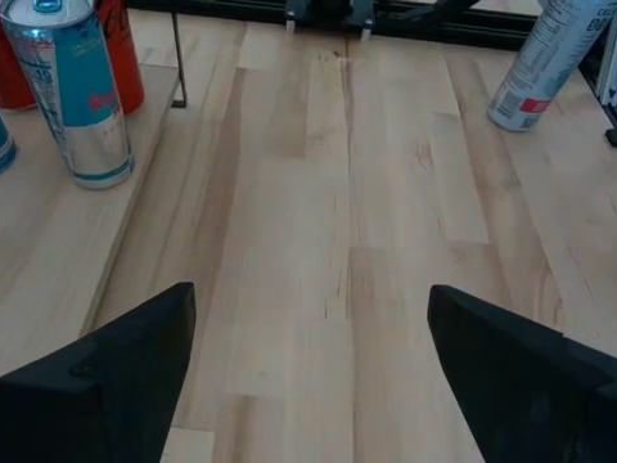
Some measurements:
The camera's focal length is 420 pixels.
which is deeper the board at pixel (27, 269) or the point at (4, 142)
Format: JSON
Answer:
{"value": "point at (4, 142)"}
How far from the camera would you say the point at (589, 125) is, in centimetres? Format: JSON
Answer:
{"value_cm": 53.1}
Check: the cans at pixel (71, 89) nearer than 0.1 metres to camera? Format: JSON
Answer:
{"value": false}
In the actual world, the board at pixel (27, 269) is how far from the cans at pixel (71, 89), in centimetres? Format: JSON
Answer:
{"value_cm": 12.7}
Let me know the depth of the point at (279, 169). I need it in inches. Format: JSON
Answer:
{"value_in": 16.7}
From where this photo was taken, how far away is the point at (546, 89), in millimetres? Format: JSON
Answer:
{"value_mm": 457}
